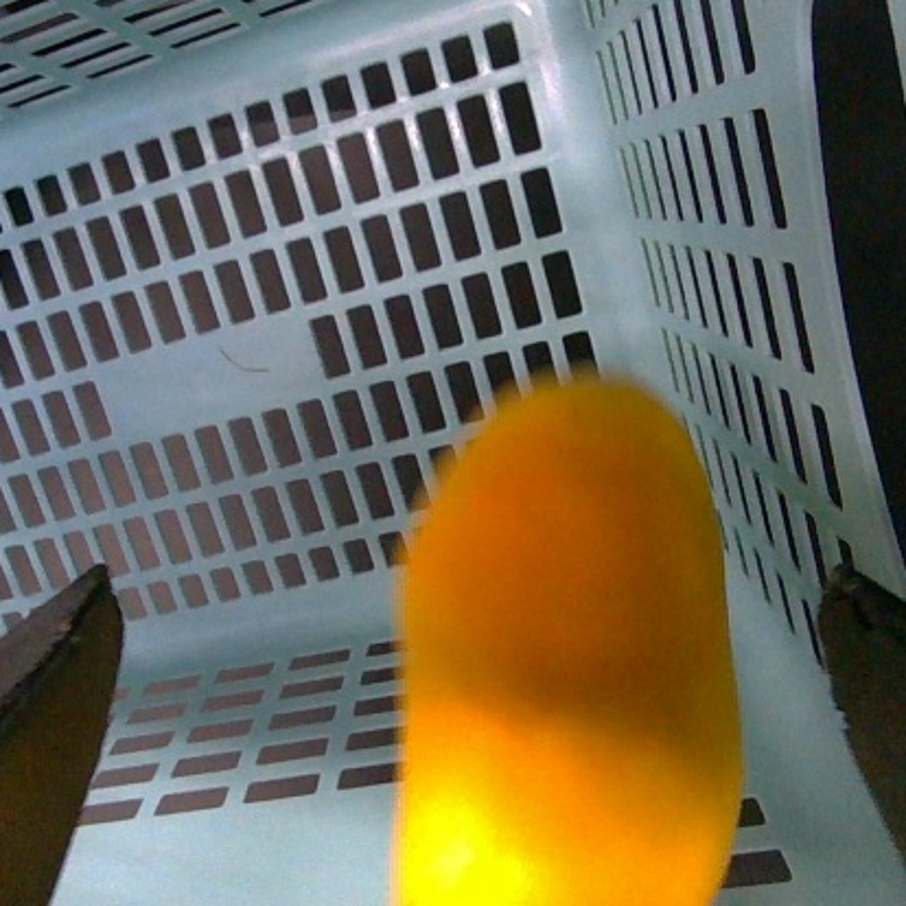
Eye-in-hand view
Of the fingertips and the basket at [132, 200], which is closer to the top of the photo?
the basket at [132, 200]
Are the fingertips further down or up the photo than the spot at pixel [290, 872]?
up
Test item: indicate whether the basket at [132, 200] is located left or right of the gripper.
left
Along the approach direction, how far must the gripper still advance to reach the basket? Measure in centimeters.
21.7
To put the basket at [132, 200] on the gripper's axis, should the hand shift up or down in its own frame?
down
